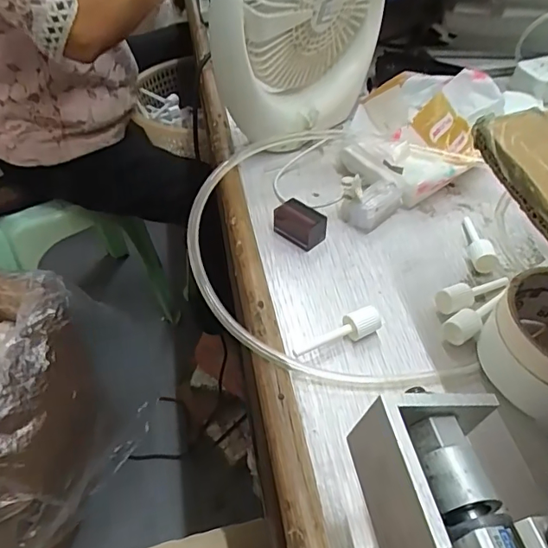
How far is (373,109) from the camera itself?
1.589 ft

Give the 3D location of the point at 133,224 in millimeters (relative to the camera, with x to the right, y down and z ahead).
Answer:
(-258, -91, 924)

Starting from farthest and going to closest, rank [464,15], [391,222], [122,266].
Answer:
[122,266]
[464,15]
[391,222]

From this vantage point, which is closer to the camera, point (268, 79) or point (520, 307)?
point (520, 307)

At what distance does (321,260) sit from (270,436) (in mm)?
158

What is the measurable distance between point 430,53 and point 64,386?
640mm

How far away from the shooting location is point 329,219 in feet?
1.396

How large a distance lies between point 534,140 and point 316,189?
22.2cm

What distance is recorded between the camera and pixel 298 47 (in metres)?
0.447

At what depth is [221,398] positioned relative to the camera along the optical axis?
102.3 centimetres

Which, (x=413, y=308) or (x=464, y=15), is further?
(x=464, y=15)

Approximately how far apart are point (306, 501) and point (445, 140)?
0.344m

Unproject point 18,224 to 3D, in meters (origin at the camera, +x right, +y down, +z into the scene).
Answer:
(-0.449, -0.087, 0.888)

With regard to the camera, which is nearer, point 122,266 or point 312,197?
point 312,197

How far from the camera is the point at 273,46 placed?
0.426m

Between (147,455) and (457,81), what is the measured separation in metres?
0.904

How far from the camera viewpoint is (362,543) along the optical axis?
25.0 centimetres

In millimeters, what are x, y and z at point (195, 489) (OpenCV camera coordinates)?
(-151, 418, 964)

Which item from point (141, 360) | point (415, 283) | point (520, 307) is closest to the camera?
point (520, 307)

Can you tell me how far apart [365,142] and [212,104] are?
0.651 feet

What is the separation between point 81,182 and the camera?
865mm

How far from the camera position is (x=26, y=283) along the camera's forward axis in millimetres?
712

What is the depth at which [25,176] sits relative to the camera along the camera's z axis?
890 mm
